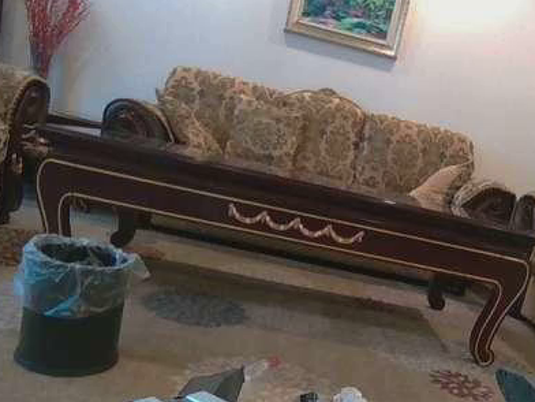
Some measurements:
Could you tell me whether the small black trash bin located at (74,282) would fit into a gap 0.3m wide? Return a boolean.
true
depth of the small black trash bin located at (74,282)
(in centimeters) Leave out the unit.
116.6
